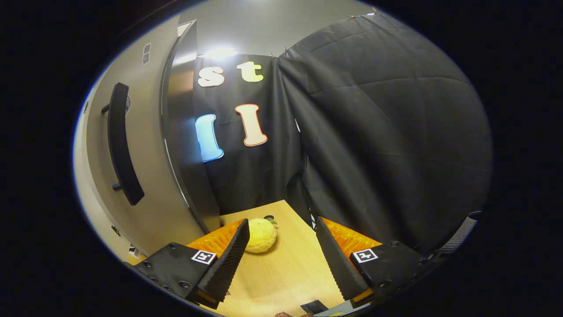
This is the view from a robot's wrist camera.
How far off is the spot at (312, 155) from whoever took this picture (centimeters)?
88.9 centimeters
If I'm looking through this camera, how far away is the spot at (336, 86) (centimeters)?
58.6 centimeters
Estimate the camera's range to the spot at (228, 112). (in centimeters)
75.0 centimeters
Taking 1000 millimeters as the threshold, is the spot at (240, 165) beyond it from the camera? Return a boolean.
false
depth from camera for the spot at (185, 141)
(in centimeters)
34.1 centimeters
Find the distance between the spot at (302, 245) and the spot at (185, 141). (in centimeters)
59.0 centimeters
